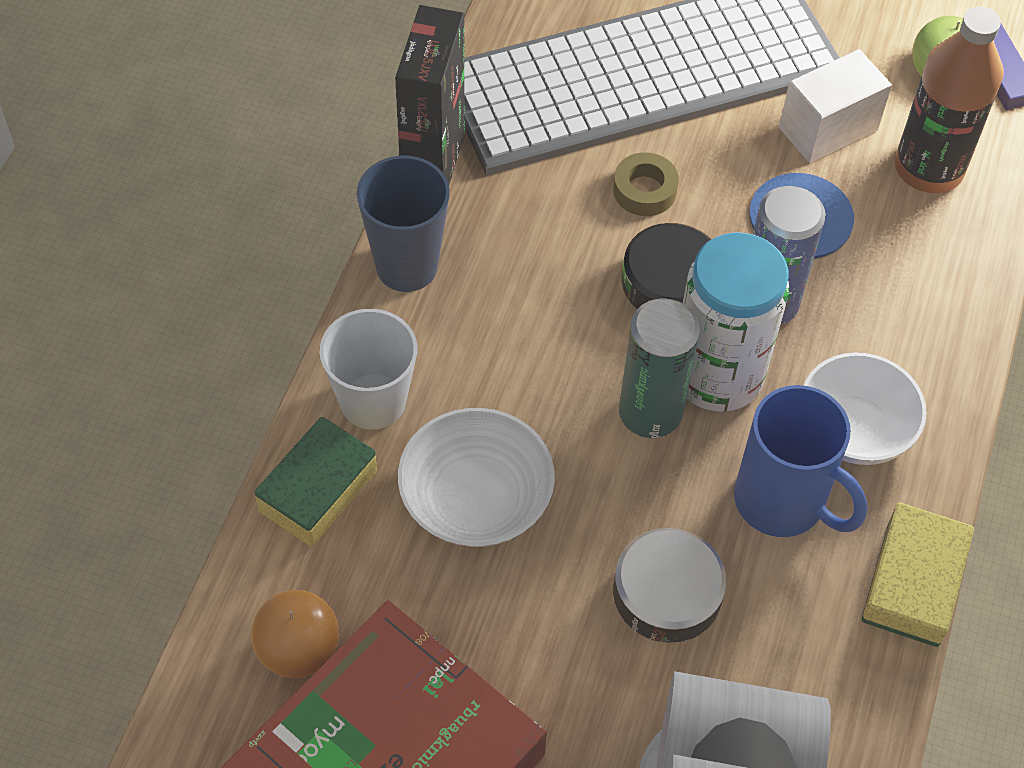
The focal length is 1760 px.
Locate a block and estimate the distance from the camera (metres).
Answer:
(834, 105), 1.550 metres

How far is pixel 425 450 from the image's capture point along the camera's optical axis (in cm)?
141.4

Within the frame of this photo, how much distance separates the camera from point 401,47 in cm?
286.5

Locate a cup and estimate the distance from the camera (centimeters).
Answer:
(404, 204), 150.2 centimeters

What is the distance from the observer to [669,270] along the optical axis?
58.73 inches

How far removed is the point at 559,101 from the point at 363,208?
0.881 feet

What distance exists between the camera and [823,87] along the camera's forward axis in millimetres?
1561

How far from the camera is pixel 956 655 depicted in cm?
233.3

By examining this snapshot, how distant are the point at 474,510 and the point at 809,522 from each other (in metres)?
0.266

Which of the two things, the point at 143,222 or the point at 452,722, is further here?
the point at 143,222

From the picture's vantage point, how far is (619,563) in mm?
1351

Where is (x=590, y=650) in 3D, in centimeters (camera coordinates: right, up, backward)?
(6.0, -20.4, -134.8)

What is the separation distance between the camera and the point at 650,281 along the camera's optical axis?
148.5 cm

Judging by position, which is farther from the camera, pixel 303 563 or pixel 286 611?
pixel 303 563

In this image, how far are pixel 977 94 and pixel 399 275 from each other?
1.666ft

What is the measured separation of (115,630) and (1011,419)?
128.6 cm

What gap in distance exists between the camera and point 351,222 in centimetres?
268.0

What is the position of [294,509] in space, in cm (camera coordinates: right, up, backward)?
(-16.9, -9.7, -136.7)

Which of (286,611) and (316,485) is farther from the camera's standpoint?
(316,485)
